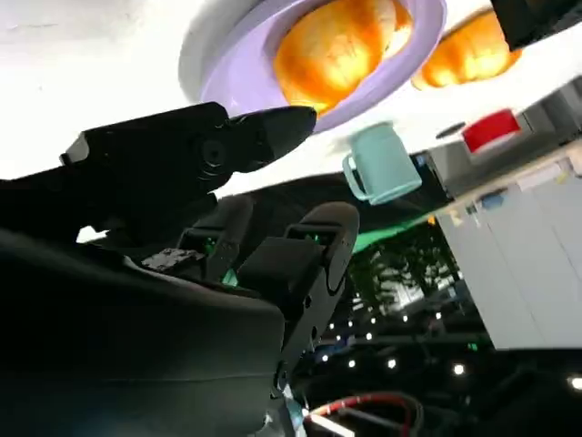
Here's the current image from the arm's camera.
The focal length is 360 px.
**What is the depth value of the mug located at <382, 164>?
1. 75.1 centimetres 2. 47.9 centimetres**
2

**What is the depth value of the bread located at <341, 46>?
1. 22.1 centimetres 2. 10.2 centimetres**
1

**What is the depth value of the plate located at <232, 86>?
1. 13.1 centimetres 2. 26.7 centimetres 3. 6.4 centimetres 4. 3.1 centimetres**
2

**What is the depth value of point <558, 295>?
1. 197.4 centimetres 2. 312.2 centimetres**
1

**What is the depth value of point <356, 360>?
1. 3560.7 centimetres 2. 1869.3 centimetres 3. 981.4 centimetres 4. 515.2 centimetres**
4

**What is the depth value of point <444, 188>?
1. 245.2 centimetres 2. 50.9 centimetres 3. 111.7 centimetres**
3

